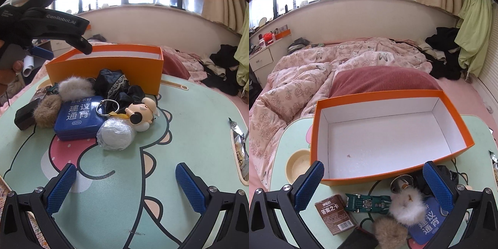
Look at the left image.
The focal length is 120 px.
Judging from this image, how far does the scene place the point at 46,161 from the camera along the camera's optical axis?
0.384 feet

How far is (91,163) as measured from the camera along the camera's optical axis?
0.12 metres

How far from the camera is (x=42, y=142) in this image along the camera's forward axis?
0.449ft

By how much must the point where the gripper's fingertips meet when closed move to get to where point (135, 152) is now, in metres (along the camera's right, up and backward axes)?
(0.009, 0.011, 0.000)

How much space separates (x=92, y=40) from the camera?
1.18 meters

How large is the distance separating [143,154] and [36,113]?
0.16 m

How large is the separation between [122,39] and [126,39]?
5.7 cm

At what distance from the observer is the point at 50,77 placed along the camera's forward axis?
212mm

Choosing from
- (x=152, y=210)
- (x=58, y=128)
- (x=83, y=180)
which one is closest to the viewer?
(x=152, y=210)

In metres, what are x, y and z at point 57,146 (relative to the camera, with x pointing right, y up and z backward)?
(-0.087, -0.027, -0.133)

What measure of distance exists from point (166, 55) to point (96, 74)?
8.82 inches

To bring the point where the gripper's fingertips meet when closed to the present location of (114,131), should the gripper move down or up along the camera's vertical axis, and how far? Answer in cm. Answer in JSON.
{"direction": "up", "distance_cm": 3.6}

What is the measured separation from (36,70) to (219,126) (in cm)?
186.9

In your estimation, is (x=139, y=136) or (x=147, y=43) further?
(x=147, y=43)

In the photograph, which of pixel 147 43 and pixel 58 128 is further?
pixel 147 43

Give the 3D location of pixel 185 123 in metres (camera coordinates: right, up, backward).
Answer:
(0.089, 0.002, -0.157)

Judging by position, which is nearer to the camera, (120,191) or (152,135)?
(120,191)

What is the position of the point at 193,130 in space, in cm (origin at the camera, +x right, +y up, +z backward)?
(9.9, -0.7, -14.8)

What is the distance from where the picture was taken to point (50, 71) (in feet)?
0.66

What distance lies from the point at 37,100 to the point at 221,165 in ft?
0.97

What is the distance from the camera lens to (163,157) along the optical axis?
0.12 metres

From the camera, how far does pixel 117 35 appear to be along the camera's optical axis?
3.784 ft

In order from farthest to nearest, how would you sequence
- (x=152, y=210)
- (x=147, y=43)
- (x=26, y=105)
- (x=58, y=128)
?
1. (x=147, y=43)
2. (x=26, y=105)
3. (x=58, y=128)
4. (x=152, y=210)

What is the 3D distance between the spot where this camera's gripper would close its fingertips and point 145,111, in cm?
6.0

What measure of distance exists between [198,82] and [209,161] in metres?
0.71

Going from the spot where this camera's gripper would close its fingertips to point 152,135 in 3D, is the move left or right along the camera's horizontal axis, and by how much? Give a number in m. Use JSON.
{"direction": "right", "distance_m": 0.032}

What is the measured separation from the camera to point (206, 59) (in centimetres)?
85.6
